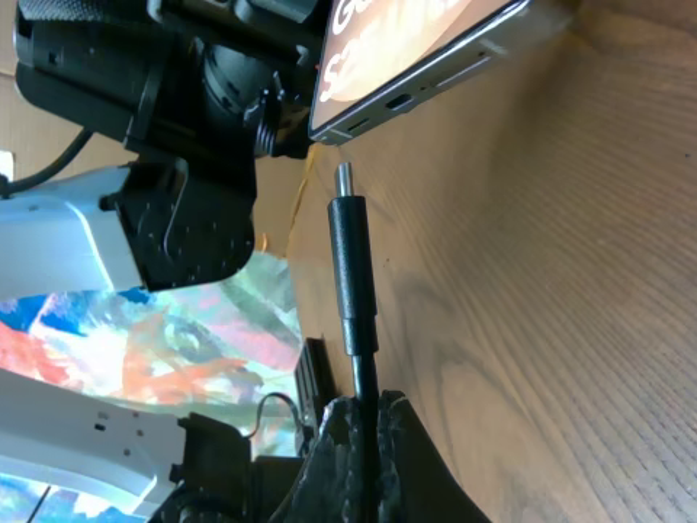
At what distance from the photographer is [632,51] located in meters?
0.23

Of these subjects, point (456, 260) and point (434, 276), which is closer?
point (456, 260)

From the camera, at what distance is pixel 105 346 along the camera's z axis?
1.01 m

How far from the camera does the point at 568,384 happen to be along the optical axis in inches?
8.93

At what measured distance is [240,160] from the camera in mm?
242

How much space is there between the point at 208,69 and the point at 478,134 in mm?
215

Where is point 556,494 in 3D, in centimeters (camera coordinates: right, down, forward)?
(9.9, 11.0, 22.0)

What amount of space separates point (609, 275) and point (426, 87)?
170 millimetres

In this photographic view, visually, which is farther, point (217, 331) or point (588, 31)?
point (217, 331)

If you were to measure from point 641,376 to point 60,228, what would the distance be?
0.27 metres

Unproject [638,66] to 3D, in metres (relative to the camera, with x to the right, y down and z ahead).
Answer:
(0.139, -0.094, 0.221)

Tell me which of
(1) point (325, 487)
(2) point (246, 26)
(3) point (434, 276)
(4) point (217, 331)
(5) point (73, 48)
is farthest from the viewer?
(4) point (217, 331)

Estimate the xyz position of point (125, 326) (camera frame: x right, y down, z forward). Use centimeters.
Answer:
(-46.8, 13.6, 99.3)

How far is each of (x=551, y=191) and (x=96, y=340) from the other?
1.00 m

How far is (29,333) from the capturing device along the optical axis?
0.97 metres

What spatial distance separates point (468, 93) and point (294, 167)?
0.53m

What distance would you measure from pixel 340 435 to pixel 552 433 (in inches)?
7.56

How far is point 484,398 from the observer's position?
284 millimetres

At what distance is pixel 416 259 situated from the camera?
1.332ft

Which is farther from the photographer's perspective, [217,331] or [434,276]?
[217,331]

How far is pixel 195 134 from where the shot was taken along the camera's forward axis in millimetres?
232

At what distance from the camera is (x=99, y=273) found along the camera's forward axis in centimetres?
24.5

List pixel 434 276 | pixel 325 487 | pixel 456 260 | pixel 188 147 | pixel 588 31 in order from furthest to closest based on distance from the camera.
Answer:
pixel 434 276
pixel 456 260
pixel 588 31
pixel 188 147
pixel 325 487
